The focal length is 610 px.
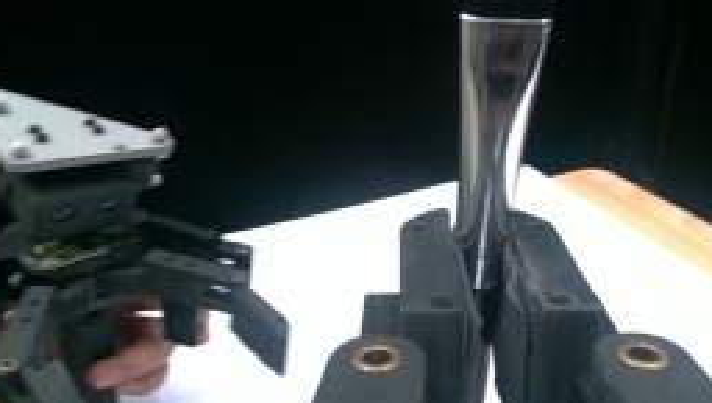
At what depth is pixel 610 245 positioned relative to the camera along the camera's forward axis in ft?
1.640

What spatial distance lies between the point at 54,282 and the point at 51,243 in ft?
0.071

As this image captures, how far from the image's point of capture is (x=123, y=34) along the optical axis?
84.4cm

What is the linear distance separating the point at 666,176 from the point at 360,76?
0.906m

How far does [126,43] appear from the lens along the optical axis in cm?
85.0

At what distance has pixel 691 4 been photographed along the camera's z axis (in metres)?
1.252

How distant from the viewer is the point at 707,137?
1352 millimetres

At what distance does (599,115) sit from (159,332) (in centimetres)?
134.3

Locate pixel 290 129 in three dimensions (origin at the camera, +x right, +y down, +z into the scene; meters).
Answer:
(-0.103, -0.117, 1.002)

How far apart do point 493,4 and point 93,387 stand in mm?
276

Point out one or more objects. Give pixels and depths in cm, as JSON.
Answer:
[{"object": "brush", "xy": [504, 56], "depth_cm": 7.7}]

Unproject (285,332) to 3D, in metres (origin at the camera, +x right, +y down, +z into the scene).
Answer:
(-0.029, 0.056, 0.259)

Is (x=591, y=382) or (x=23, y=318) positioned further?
(x=23, y=318)

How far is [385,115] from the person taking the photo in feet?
3.505

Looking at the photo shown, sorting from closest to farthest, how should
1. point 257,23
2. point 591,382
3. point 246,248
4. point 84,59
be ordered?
point 591,382 < point 246,248 < point 84,59 < point 257,23

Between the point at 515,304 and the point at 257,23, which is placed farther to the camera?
the point at 257,23

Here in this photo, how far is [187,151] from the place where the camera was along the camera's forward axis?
94.4 cm

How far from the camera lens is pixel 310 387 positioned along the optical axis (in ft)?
1.257
